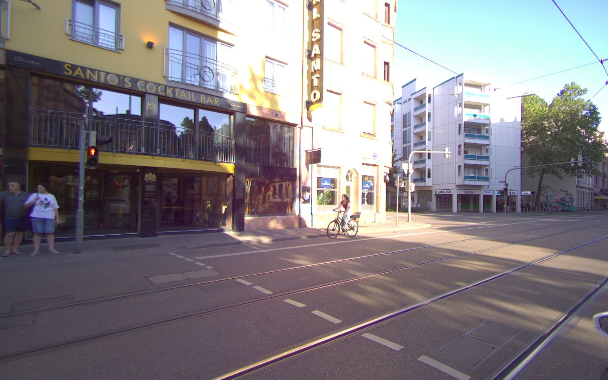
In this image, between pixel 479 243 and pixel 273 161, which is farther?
pixel 273 161

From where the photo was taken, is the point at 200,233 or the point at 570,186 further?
the point at 570,186

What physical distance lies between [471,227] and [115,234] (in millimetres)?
16209

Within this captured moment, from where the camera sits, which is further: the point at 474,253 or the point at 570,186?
the point at 570,186

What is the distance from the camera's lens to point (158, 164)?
10.8m

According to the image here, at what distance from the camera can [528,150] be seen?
55964 millimetres

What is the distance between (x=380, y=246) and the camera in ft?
31.5

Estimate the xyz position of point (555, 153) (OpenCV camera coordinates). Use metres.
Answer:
(38.37, -5.76, 47.91)

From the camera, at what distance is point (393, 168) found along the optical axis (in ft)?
157

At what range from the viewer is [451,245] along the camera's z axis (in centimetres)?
1001

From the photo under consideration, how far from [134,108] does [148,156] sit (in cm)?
195

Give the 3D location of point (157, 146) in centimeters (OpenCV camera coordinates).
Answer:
(-552, -162, 1160)

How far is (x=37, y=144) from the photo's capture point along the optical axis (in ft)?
30.0

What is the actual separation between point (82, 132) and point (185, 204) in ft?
21.0

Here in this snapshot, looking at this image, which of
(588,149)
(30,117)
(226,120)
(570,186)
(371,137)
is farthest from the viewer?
(570,186)

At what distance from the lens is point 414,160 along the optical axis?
164ft

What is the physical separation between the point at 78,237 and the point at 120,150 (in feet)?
9.55

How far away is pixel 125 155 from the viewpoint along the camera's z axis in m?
10.2

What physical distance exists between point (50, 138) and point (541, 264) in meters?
13.7

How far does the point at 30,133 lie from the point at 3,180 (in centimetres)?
154

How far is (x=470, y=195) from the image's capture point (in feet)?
163

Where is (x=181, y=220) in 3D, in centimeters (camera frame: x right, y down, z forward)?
(-606, 130, 1512)

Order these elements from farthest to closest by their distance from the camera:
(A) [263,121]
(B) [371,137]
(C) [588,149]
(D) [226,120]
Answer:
1. (C) [588,149]
2. (B) [371,137]
3. (A) [263,121]
4. (D) [226,120]
